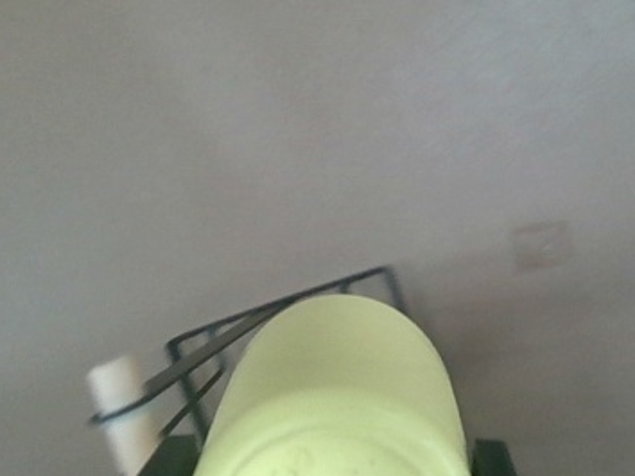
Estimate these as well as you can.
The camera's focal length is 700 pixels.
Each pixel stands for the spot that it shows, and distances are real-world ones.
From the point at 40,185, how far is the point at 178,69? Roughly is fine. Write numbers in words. One hundred seven millimetres
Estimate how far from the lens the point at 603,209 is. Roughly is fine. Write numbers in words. Three hundred thirty-nine millimetres
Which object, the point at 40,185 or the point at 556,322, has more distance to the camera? The point at 40,185
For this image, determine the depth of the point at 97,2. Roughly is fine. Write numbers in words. Three hundred ninety-five millimetres
